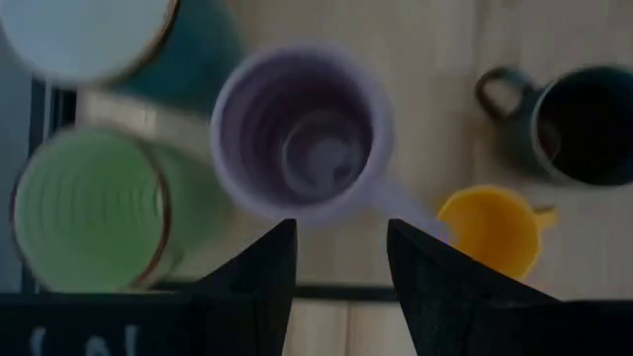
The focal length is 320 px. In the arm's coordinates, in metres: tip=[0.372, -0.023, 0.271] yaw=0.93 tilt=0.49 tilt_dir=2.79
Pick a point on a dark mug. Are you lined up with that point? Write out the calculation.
Dark mug: at (566, 130)
Going straight down, the gripper lands at: (364, 224)
Error right in the picture ≈ 0.213 m
Error up in the picture ≈ 0.098 m
Picture right, in the arm's axes = (cos(yaw), sin(yaw)) = (cos(0.93), sin(0.93)) = (0.598, 0.802)
Picture up, in the arm's axes = (-sin(yaw), cos(yaw)) = (-0.802, 0.598)
Move = error right × picture right + error up × picture up = 0.213 × (0.598, 0.802) + 0.098 × (-0.802, 0.598) = (0.049, 0.229) m
Goal = tip + move = (0.372, -0.023) + (0.049, 0.229) = (0.421, 0.206) m
Length of the move = √(0.049² + 0.229²) = 0.234 m
Lined up (within 0.02 m)? 0.234 ≥ 0.02, so no
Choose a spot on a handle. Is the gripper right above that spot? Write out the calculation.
Handle: at (504, 74)
Going straight down, the gripper lands at: (364, 224)
Error right in the picture ≈ 0.125 m
Error up in the picture ≈ 0.129 m
Picture right, in the arm's axes = (cos(yaw), sin(yaw)) = (cos(0.93), sin(0.93)) = (0.598, 0.802)
Picture up, in the arm's axes = (-sin(yaw), cos(yaw)) = (-0.802, 0.598)
Move = error right × picture right + error up × picture up = 0.125 × (0.598, 0.802) + 0.129 × (-0.802, 0.598) = (-0.029, 0.177) m
Goal = tip + move = (0.372, -0.023) + (-0.029, 0.177) = (0.343, 0.154) m
Length of the move = √((-0.029)² + 0.177²) = 0.179 m
Lined up (within 0.02 m)? 0.179 ≥ 0.02, so no
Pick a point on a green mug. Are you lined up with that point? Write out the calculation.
Green mug: at (120, 203)
Going straight down, the gripper lands at: (364, 224)
Error right in the picture ≈ -0.120 m
Error up in the picture ≈ 0.014 m
Picture right, in the arm's axes = (cos(yaw), sin(yaw)) = (cos(0.93), sin(0.93)) = (0.598, 0.802)
Picture up, in the arm's axes = (-sin(yaw), cos(yaw)) = (-0.802, 0.598)
Move = error right × picture right + error up × picture up = -0.120 × (0.598, 0.802) + 0.014 × (-0.802, 0.598) = (-0.083, -0.088) m
Goal = tip + move = (0.372, -0.023) + (-0.083, -0.088) = (0.289, -0.111) m
Length of the move = √((-0.083)² + (-0.088)²) = 0.121 m
Lined up (within 0.02 m)? 0.121 ≥ 0.02, so no
